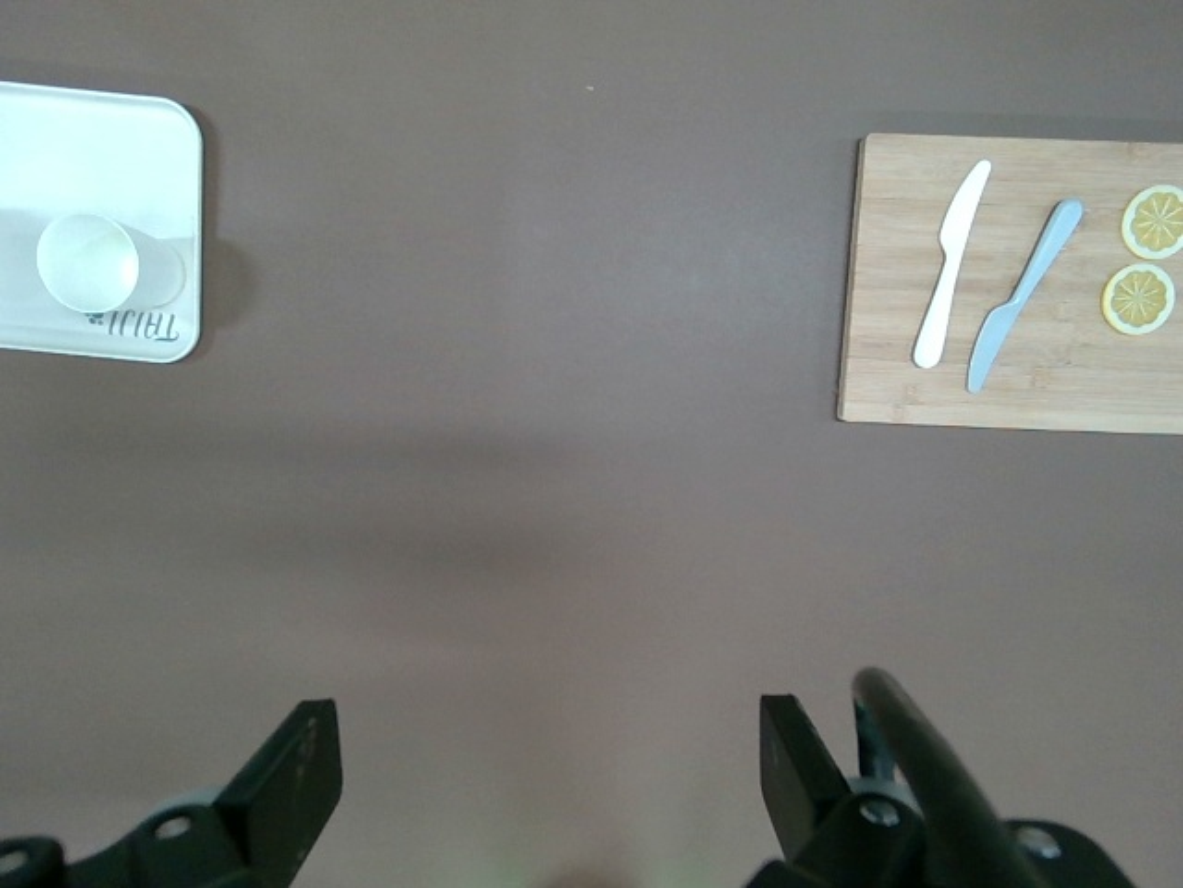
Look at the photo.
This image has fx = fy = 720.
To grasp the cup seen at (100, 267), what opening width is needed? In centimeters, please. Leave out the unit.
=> 6.9
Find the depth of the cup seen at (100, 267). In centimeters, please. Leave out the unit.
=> 57.3
